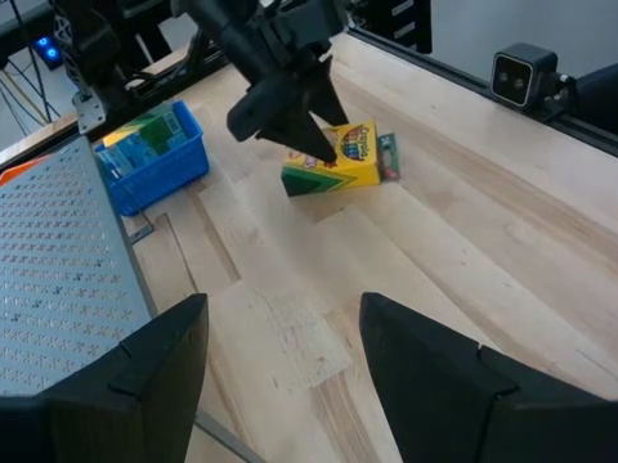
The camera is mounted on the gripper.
the green-and-yellow cardboard crayon box at [312, 175] lateral displacement from the fingertips (centimeters; positive means left): -5.3
fingertip-to-blue basket at [180, 166] distance (centimeters): 41.4
tool tip to the green-and-yellow cardboard crayon box at [312, 175] along axis (centimeters): 32.0
